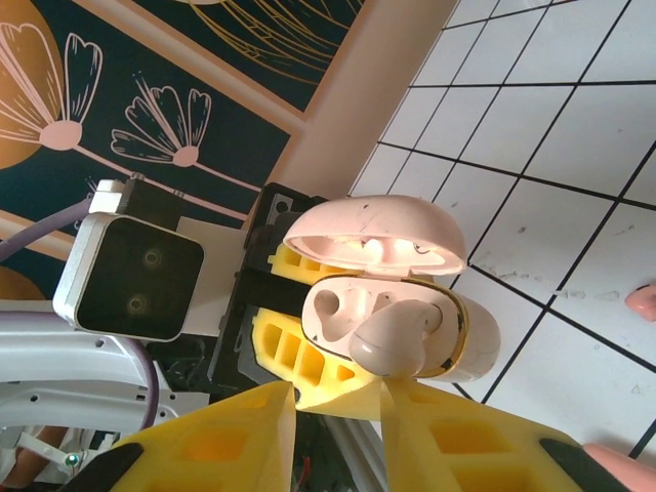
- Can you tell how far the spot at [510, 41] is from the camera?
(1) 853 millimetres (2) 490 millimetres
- (2)
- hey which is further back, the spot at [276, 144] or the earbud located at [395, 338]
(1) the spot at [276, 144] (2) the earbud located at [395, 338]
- (1)
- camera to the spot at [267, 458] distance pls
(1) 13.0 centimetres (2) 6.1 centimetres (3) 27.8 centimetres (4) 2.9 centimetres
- (2)
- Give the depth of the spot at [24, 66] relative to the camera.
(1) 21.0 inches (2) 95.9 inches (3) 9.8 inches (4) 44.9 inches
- (1)
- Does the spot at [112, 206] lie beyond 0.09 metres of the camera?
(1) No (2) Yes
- (2)
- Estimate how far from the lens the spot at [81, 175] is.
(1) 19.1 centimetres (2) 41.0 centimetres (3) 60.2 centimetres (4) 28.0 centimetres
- (3)
